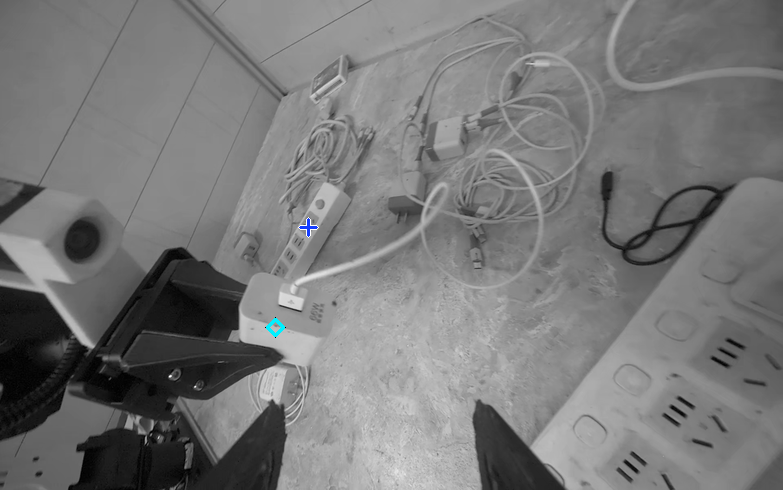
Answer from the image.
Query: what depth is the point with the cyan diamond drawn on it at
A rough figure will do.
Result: approx. 0.15 m
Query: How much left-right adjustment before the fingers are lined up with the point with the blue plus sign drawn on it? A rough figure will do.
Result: 0.11 m to the left
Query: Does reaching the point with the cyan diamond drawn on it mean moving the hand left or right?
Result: left
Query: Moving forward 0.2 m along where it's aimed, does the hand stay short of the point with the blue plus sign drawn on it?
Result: yes
